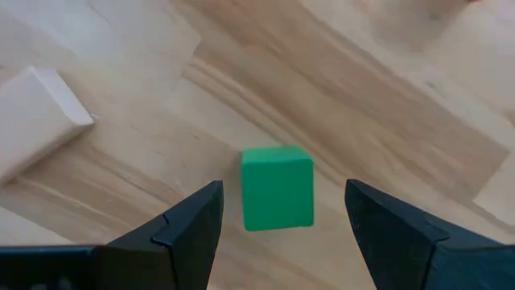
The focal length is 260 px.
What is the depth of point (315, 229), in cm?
15.0
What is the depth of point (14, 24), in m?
0.123
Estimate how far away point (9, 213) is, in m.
0.138
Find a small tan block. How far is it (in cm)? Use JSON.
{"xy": [45, 117], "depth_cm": 11.8}
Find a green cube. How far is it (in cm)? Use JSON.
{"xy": [278, 198], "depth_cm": 11.1}
